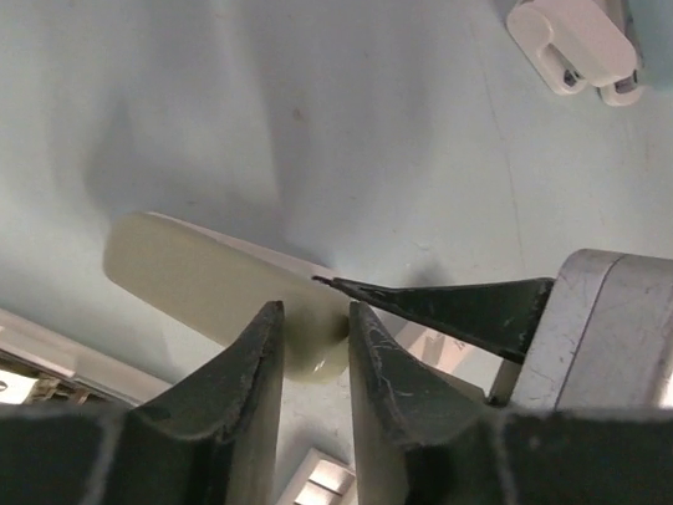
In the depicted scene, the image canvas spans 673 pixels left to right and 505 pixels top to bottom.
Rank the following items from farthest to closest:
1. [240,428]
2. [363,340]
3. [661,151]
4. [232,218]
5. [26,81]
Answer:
[661,151] > [232,218] > [26,81] > [363,340] > [240,428]

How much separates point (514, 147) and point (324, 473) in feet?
0.67

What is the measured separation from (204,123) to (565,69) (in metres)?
0.20

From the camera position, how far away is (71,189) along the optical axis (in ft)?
0.70

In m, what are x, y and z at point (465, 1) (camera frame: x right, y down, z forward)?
(0.067, -0.131, 0.278)

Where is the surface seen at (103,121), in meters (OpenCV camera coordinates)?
(-0.095, -0.053, 0.214)

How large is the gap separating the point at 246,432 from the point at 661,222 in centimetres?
36.6

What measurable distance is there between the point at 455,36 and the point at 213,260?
0.18 metres

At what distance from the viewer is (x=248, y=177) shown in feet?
0.79

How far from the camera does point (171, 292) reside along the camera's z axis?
18.8 centimetres

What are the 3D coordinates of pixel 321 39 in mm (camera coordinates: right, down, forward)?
(-7, -99, 248)

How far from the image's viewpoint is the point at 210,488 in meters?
0.06

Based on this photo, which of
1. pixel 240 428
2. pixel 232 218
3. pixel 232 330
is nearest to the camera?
pixel 240 428

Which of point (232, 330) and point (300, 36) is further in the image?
point (300, 36)

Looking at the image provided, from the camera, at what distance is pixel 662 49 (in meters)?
0.28

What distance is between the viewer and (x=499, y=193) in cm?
30.2

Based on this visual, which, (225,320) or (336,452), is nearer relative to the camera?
(225,320)

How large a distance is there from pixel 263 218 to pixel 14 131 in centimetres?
10.6

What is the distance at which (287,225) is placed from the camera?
25.2 cm

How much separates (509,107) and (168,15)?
184 mm

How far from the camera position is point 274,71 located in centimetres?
24.1

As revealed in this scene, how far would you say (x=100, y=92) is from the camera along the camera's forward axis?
212 millimetres

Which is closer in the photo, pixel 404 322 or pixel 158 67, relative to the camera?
pixel 158 67
